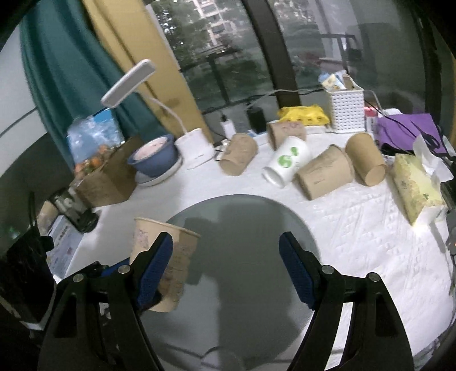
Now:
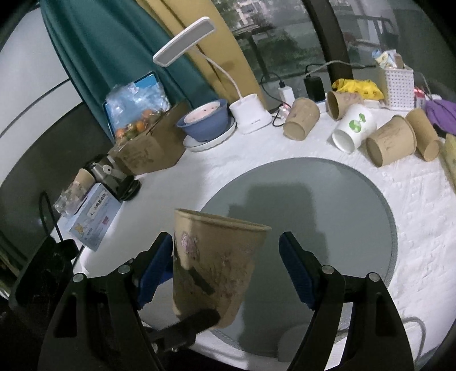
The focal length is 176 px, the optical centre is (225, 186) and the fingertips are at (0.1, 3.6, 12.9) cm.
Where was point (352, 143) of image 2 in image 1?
[282, 179]
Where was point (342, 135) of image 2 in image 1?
[272, 171]
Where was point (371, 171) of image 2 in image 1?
[301, 206]
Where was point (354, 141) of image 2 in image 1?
[284, 176]
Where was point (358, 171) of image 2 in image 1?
[287, 207]
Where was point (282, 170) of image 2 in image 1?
[214, 207]
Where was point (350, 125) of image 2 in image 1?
[279, 161]
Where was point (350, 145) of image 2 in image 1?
[281, 181]
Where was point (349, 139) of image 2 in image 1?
[279, 175]
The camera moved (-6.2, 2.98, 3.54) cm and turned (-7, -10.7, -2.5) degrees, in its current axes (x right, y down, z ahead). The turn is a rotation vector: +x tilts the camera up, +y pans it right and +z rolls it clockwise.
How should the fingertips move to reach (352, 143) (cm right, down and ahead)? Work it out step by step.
Same point in image 1: (282, 179)
Lens distortion: too large to triangulate
Depth ≈ 23.2 cm
Right of the camera ≈ 21.4 cm
Down from the camera ≈ -7.2 cm
From the fingertips = (right, down, depth) - fingertips = (21.4, -7.2, 23.2) - (0.1, 3.6, 12.9) = (21.3, -10.8, 10.3) cm
Would the fingertips close on that exact spot? no
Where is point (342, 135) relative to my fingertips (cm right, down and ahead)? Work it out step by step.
Same point in image 1: (272, 171)
Lens distortion: too large to triangulate
Depth ≈ 24.6 cm
Right of the camera ≈ 20.2 cm
Down from the camera ≈ -8.8 cm
From the fingertips = (right, down, depth) - fingertips = (20.2, -8.8, 24.6) - (0.1, 3.6, 12.9) = (20.1, -12.4, 11.7) cm
Would the fingertips close on that exact spot? no
